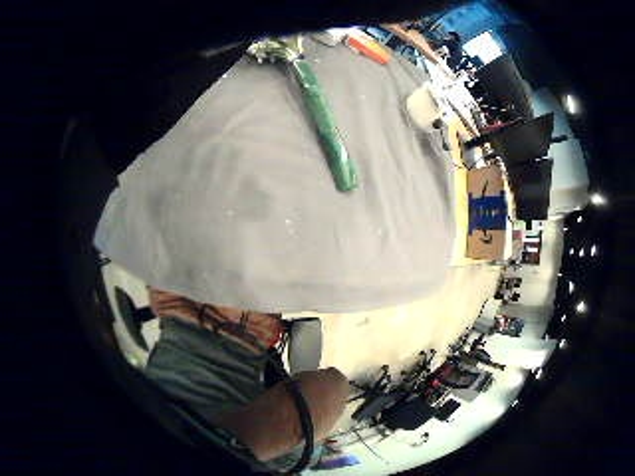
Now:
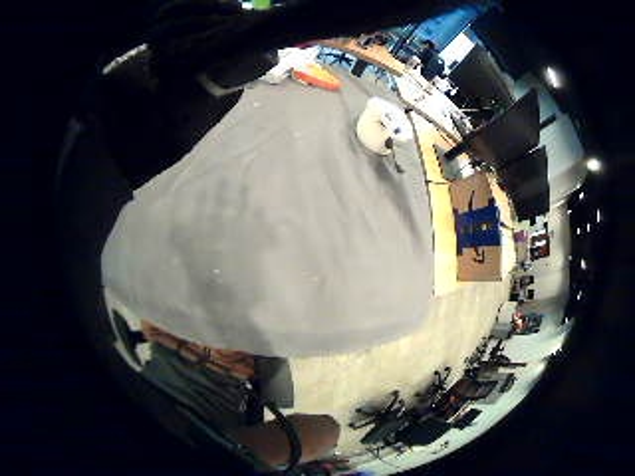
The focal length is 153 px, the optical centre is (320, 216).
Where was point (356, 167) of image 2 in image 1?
[405, 138]
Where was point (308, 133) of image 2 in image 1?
[367, 98]
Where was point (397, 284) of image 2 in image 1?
[430, 247]
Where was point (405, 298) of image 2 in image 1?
[434, 260]
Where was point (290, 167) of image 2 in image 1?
[357, 126]
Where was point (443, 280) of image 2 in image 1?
[455, 253]
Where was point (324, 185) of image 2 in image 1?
[384, 148]
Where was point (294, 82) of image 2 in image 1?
[346, 48]
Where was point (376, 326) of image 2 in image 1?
[413, 281]
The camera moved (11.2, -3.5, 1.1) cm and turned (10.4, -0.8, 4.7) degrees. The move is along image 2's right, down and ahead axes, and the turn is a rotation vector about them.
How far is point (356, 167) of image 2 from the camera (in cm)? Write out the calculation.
Same point in image 1: (405, 138)
Lens distortion: too large to triangulate
Depth by eye ≈ 31.5 cm
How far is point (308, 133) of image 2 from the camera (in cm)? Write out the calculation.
Same point in image 1: (367, 98)
Lens distortion: too large to triangulate
Depth by eye ≈ 29.8 cm
